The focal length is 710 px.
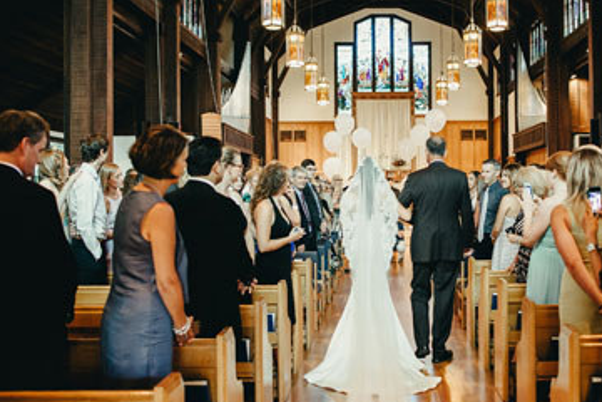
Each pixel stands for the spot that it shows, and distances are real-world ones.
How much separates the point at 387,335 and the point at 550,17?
41.6ft

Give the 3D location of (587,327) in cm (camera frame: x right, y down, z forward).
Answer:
(127, 56, 306)

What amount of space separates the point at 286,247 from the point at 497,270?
190cm

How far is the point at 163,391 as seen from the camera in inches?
79.6

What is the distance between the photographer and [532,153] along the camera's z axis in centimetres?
1751

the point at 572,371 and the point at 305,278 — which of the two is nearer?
the point at 572,371

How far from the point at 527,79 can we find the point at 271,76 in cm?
855

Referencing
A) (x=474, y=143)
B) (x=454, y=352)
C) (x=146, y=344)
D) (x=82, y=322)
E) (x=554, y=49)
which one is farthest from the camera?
(x=474, y=143)

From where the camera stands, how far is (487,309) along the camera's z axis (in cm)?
507

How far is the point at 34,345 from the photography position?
242 centimetres

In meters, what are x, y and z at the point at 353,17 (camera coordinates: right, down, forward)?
(1.76, -6.13, 23.45)

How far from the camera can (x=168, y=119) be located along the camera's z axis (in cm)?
1142

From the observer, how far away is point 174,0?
12.1 m

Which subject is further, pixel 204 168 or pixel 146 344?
pixel 204 168

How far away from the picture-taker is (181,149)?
8.51ft

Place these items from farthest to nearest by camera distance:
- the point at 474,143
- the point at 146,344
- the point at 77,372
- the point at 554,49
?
the point at 474,143
the point at 554,49
the point at 77,372
the point at 146,344

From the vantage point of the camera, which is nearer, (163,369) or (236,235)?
(163,369)

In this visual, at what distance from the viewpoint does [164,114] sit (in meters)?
11.8

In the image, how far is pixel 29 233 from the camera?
2.35m

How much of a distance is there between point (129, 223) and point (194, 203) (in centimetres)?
86

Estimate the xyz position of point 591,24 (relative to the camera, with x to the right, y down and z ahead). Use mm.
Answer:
(4971, -3028, 11627)

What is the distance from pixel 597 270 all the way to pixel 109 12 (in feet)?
25.4

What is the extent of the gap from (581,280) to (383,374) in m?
1.44
